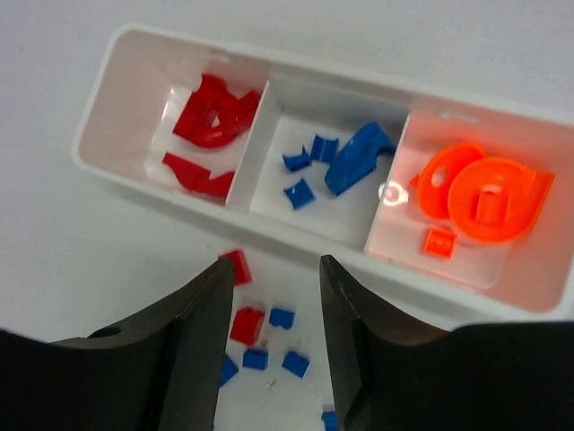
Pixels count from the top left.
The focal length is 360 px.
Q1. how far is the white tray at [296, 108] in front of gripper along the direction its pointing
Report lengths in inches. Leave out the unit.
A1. 5.3

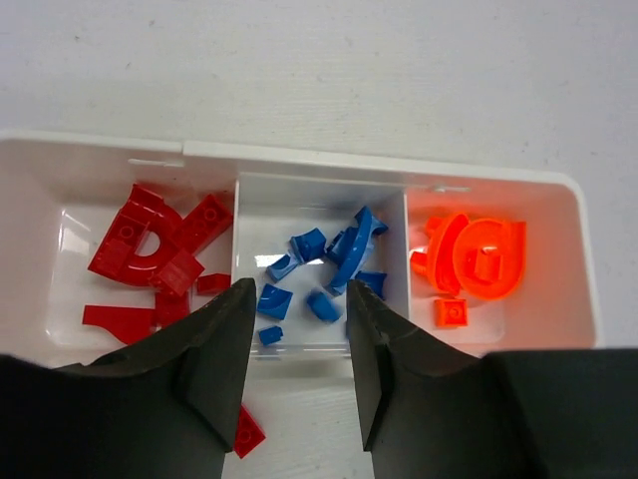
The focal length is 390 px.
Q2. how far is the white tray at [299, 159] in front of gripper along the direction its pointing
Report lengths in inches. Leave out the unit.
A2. 2.3

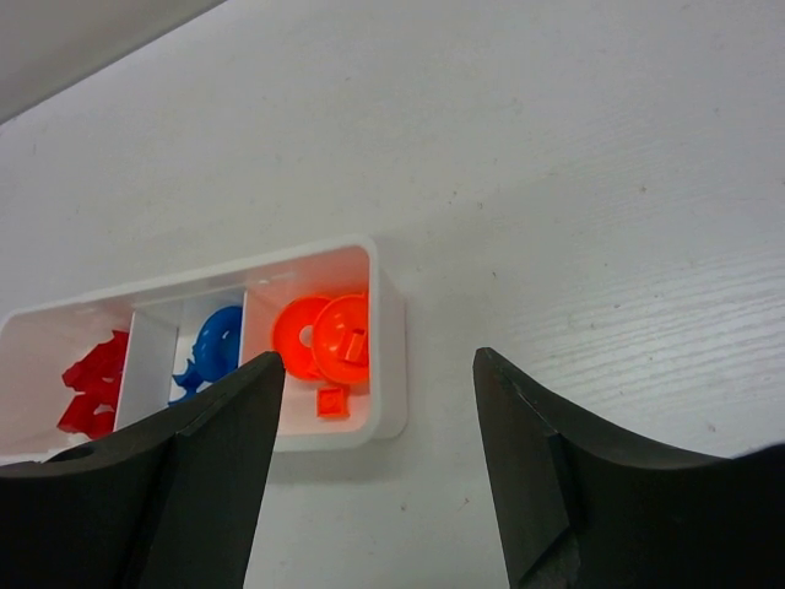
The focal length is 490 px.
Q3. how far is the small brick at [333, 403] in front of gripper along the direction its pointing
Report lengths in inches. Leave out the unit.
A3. 1.7

